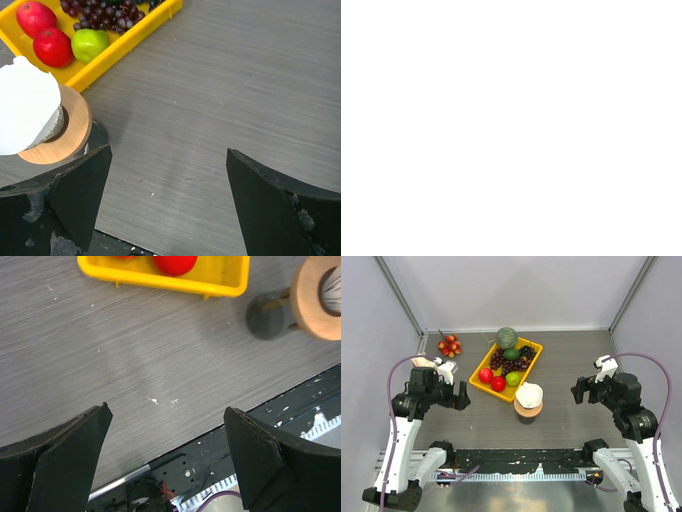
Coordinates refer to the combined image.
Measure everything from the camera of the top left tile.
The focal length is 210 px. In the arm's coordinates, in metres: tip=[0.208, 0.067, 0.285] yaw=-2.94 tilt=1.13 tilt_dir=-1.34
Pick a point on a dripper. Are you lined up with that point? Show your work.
Dripper: at (51, 125)
Where the gripper would land if lowered vertically: (178, 172)
Error right in the image ≈ -0.135 m
Error up in the image ≈ 0.040 m
Image right, in the arm's axes = (cos(yaw), sin(yaw)) = (cos(-2.94), sin(-2.94)) = (-0.980, -0.200)
Image up, in the arm's axes = (-sin(yaw), cos(yaw)) = (0.200, -0.980)
Move = error right · image right + error up · image up = -0.135 · (-0.980, -0.200) + 0.040 · (0.200, -0.980) = (0.140, -0.012) m
New position = tip + move = (0.208, 0.067) + (0.140, -0.012) = (0.348, 0.055) m
Distance to move = √(0.140² + (-0.012)²) = 0.141 m
Lined up (within 0.02 m)? 0.141 ≥ 0.02, so no
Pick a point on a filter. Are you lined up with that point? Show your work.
Filter: at (24, 109)
Where the gripper would land if lowered vertically: (178, 172)
Error right in the image ≈ -0.162 m
Error up in the image ≈ 0.055 m
Image right, in the arm's axes = (cos(yaw), sin(yaw)) = (cos(-2.94), sin(-2.94)) = (-0.980, -0.200)
Image up, in the arm's axes = (-sin(yaw), cos(yaw)) = (0.200, -0.980)
Move = error right · image right + error up · image up = -0.162 · (-0.980, -0.200) + 0.055 · (0.200, -0.980) = (0.170, -0.021) m
New position = tip + move = (0.208, 0.067) + (0.170, -0.021) = (0.378, 0.046) m
Distance to move = √(0.170² + (-0.021)²) = 0.171 m
Lined up (within 0.02 m)? 0.171 ≥ 0.02, so no
